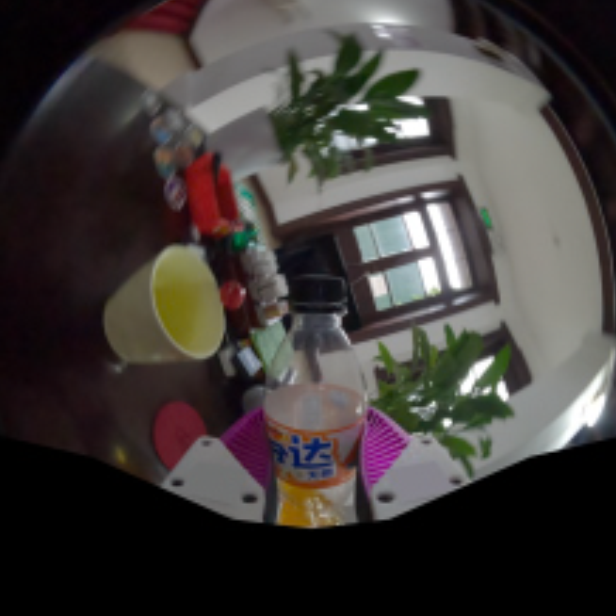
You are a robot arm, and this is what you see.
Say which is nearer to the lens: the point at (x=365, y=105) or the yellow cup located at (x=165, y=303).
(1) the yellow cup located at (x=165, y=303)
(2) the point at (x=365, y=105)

(1) the yellow cup located at (x=165, y=303)

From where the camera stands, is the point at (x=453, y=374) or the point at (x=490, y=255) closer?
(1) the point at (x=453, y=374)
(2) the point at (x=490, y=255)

(1) the point at (x=453, y=374)

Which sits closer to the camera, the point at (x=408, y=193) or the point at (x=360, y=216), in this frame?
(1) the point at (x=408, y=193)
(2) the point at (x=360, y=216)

(1) the point at (x=408, y=193)

